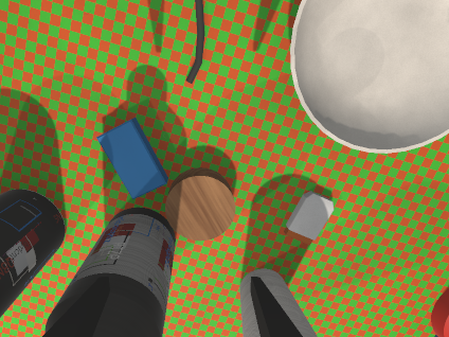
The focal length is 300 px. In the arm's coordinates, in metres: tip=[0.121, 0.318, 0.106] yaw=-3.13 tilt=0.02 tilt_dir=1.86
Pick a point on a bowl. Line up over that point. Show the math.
Bowl: at (406, 33)
Going straight down, the gripper lands at: (187, 196)
Error right in the image ≈ 0.172 m
Error up in the image ≈ 0.126 m
Image right, in the arm's axes = (cos(yaw), sin(yaw)) = (cos(-3.13), sin(-3.13)) = (-1.000, -0.012)
Image up, in the arm's axes = (-sin(yaw), cos(yaw)) = (0.012, -1.000)
Move = error right × image right + error up × image up = 0.172 × (-1.000, -0.012) + 0.126 × (0.012, -1.000) = (-0.170, -0.128) m
New position = tip + move = (0.121, 0.318) + (-0.170, -0.128) = (-0.049, 0.190) m
Length of the move = √((-0.170)² + (-0.128)²) = 0.213 m
Lined up to begin with (within 0.02 m)? 0.213 ≥ 0.02, so no
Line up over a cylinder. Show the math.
Cylinder: at (200, 205)
Going straight down, the gripper lands at: (187, 196)
Error right in the image ≈ 0.011 m
Error up in the image ≈ -0.008 m
Image right, in the arm's axes = (cos(yaw), sin(yaw)) = (cos(-3.13), sin(-3.13)) = (-1.000, -0.012)
Image up, in the arm's axes = (-sin(yaw), cos(yaw)) = (0.012, -1.000)
Move = error right × image right + error up × image up = 0.011 × (-1.000, -0.012) + (-0.008) × (0.012, -1.000) = (-0.011, 0.008) m
New position = tip + move = (0.121, 0.318) + (-0.011, 0.008) = (0.110, 0.326) m
Length of the move = √((-0.011)² + 0.008²) = 0.014 m
Lined up to begin with (within 0.02 m)? 0.014 < 0.02, so yes
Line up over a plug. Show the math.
Plug: at (309, 217)
Going straight down, the gripper lands at: (187, 196)
Error right in the image ≈ 0.110 m
Error up in the image ≈ -0.027 m
Image right, in the arm's axes = (cos(yaw), sin(yaw)) = (cos(-3.13), sin(-3.13)) = (-1.000, -0.012)
Image up, in the arm's axes = (-sin(yaw), cos(yaw)) = (0.012, -1.000)
Move = error right × image right + error up × image up = 0.110 × (-1.000, -0.012) + (-0.027) × (0.012, -1.000) = (-0.110, 0.026) m
New position = tip + move = (0.121, 0.318) + (-0.110, 0.026) = (0.011, 0.344) m
Length of the move = √((-0.110)² + 0.026²) = 0.113 m
Lined up to begin with (within 0.02 m)? 0.113 ≥ 0.02, so no
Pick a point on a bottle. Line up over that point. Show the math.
Bottle: at (124, 315)
Going straight down, the gripper lands at: (187, 196)
Error right in the image ≈ -0.031 m
Error up in the image ≈ -0.030 m
Image right, in the arm's axes = (cos(yaw), sin(yaw)) = (cos(-3.13), sin(-3.13)) = (-1.000, -0.012)
Image up, in the arm's axes = (-sin(yaw), cos(yaw)) = (0.012, -1.000)
Move = error right × image right + error up × image up = -0.031 × (-1.000, -0.012) + (-0.030) × (0.012, -1.000) = (0.031, 0.030) m
New position = tip + move = (0.121, 0.318) + (0.031, 0.030) = (0.152, 0.348) m
Length of the move = √(0.031² + 0.030²) = 0.043 m
Lined up to begin with (within 0.02 m)? 0.043 ≥ 0.02, so no
